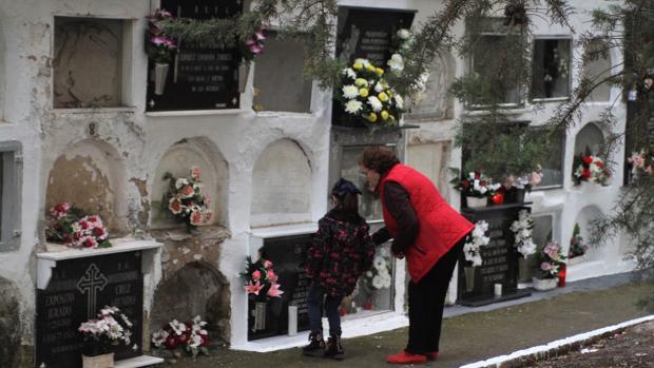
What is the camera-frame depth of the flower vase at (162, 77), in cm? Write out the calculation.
Opposite edges: (162, 63), (156, 95)
Real size across the line of sight ≈ 23.4 cm
Size in pixels = √((162 − 156)² + (95 − 63)²) = 33 px
Focal length ≈ 1350 px
Depth = focal length × real size ÷ size in pixels = 1350 × 23.4 ÷ 33 = 957.3 cm
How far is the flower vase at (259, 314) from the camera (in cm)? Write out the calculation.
Opposite edges: (259, 301), (258, 330)
Real size across the line of sight ≈ 23.3 cm
Size in pixels = √((259 − 258)² + (330 − 301)²) = 29 px
Depth = focal length × real size ÷ size in pixels = 1350 × 23.3 ÷ 29 = 1084.7 cm
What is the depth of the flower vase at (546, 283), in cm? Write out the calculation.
Opposite edges: (532, 284), (558, 284)
Real size across the line of sight ≈ 27.1 cm
Size in pixels = 558 − 532 = 26 px
Depth = focal length × real size ÷ size in pixels = 1350 × 27.1 ÷ 26 = 1407.1 cm
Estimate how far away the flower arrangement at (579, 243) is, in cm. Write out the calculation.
Opposite edges: (578, 223), (572, 258)
Real size across the line of sight ≈ 39.0 cm
Size in pixels = √((578 − 572)² + (258 − 223)²) = 36 px
Depth = focal length × real size ÷ size in pixels = 1350 × 39.0 ÷ 36 = 1462.5 cm
